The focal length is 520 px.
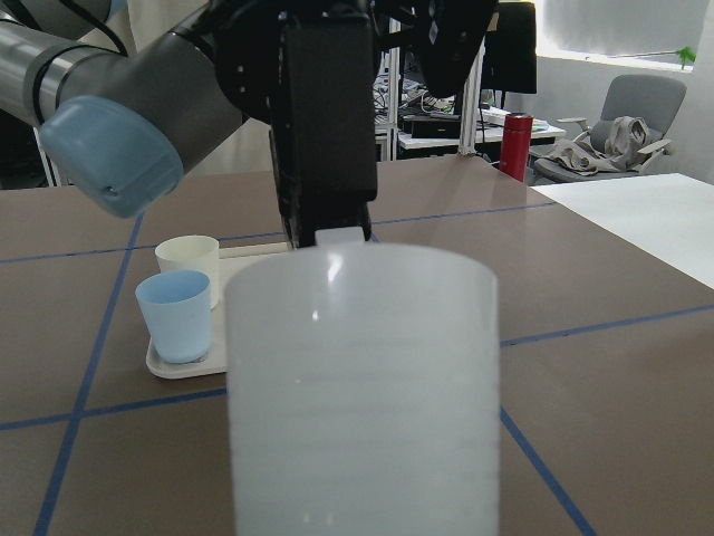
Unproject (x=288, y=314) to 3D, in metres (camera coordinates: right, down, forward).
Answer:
(-0.019, 0.013, 0.140)

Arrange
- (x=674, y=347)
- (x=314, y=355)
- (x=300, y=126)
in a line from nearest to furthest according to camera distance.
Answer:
(x=314, y=355), (x=300, y=126), (x=674, y=347)

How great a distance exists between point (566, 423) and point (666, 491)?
0.311 ft

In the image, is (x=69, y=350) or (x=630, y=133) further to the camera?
(x=630, y=133)

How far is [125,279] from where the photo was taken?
75.6 cm

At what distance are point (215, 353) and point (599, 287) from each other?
1.708 feet

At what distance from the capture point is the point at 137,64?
0.903ft

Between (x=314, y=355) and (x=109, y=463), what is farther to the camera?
(x=109, y=463)

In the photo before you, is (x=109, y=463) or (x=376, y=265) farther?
(x=109, y=463)

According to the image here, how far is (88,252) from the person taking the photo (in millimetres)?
839

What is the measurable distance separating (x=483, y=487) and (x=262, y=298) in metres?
0.083

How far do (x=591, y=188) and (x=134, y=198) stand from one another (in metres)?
1.398

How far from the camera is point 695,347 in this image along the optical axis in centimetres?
59.0

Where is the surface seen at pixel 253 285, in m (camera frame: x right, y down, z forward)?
(-0.030, 0.005, 0.148)

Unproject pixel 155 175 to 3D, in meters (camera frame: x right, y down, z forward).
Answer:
(-0.112, -0.050, 0.284)

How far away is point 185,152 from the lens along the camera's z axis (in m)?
0.290

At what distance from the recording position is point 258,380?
14.6 cm

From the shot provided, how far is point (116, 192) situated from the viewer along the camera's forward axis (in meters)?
0.277

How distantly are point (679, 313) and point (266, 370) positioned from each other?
2.212ft

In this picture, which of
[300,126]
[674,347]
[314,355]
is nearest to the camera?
[314,355]

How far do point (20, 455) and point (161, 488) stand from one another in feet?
0.470

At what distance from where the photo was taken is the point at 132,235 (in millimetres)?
905

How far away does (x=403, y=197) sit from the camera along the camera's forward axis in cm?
107.1
